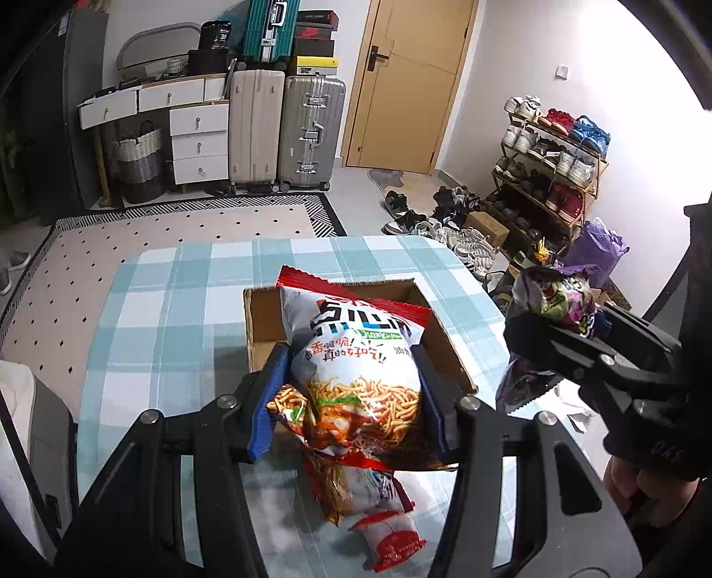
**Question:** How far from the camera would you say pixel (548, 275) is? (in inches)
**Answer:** 3.5 inches

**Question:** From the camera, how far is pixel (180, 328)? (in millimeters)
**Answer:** 326 millimeters

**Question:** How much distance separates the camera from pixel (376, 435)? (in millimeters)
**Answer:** 78 millimeters

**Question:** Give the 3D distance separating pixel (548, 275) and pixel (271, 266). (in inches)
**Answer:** 16.6 inches

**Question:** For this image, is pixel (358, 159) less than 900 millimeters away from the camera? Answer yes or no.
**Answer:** No

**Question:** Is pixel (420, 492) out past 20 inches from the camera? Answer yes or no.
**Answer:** No

